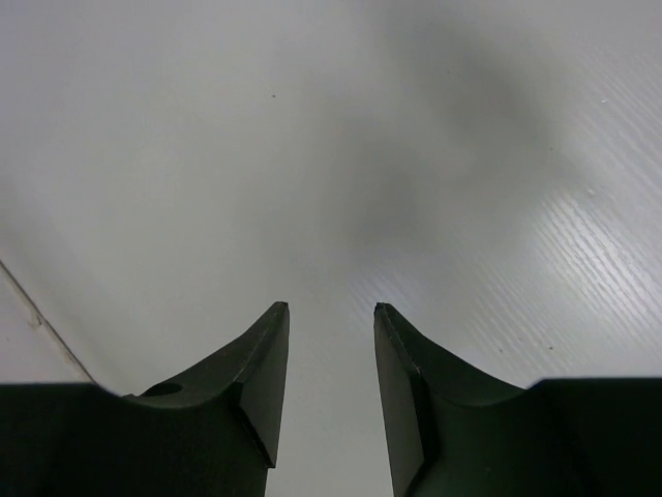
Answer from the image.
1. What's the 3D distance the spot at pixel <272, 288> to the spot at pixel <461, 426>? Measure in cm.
approx. 23.8 cm
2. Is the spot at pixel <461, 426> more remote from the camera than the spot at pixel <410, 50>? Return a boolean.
false
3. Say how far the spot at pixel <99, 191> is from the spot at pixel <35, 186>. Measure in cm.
approx. 7.5 cm
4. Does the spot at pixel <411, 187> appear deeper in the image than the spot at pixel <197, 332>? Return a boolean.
false
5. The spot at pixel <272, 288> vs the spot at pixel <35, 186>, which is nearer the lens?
the spot at pixel <272, 288>
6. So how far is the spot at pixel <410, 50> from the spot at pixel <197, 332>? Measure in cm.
approx. 24.7 cm
